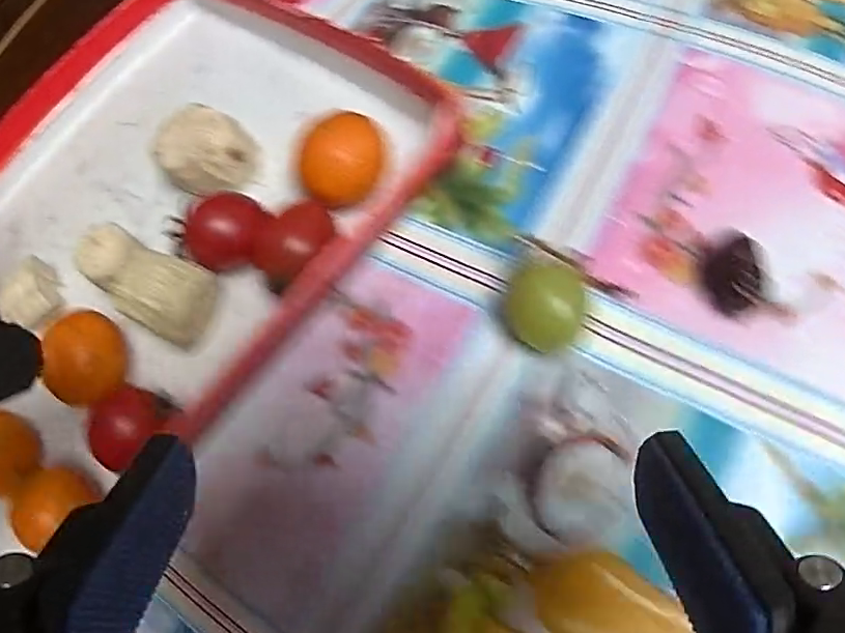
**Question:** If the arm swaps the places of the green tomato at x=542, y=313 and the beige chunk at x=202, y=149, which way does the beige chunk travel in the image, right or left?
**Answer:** Right

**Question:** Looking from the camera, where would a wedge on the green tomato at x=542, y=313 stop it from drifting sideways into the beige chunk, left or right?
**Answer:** Left

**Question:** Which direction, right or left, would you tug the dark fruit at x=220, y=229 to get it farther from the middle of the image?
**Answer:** Left

